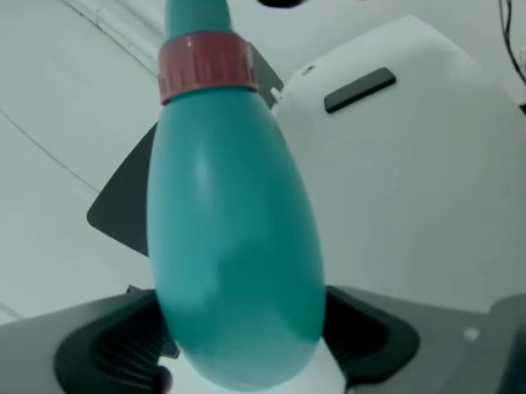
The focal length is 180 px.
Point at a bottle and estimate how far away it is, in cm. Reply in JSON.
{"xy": [234, 247], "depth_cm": 5.0}
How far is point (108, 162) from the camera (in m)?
0.523
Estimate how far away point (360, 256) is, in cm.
17.4
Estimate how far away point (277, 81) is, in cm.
66.3
